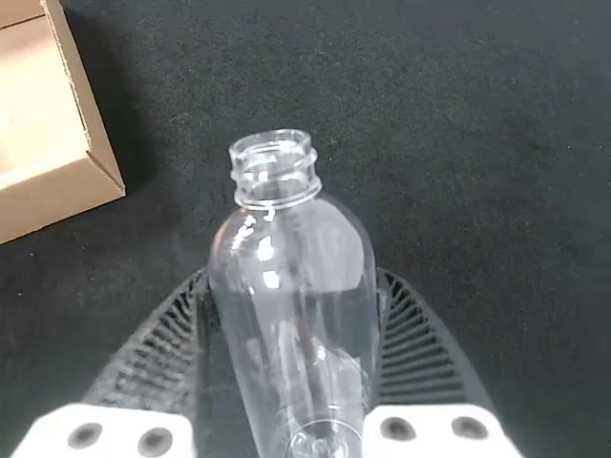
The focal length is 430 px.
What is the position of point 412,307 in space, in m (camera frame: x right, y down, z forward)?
(0.030, 0.022, 0.116)

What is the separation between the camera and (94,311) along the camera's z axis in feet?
0.768

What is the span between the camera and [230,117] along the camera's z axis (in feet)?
0.873

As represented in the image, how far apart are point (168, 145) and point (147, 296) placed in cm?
9.1

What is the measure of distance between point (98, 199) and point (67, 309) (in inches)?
2.43

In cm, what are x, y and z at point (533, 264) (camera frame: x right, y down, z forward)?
(12.7, 2.1, 23.6)

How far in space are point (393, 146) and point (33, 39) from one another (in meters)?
0.250

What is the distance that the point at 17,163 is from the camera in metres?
0.264

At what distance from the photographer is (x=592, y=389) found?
0.218 metres

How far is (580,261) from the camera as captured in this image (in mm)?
236

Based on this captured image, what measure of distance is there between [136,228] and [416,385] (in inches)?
7.81

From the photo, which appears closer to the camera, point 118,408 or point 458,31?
point 118,408

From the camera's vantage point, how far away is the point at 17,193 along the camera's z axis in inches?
8.17

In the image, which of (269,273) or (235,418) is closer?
(269,273)

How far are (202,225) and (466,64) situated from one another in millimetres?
192

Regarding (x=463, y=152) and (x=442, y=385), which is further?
(x=463, y=152)

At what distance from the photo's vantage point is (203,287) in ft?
0.419

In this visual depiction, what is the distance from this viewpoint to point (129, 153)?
260 millimetres

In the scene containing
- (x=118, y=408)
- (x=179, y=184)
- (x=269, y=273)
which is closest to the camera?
(x=118, y=408)

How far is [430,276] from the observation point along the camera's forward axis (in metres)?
0.236

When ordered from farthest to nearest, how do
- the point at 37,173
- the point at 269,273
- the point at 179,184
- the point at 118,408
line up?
the point at 179,184, the point at 37,173, the point at 269,273, the point at 118,408

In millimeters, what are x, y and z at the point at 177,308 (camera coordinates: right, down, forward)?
(-33, 22, 117)
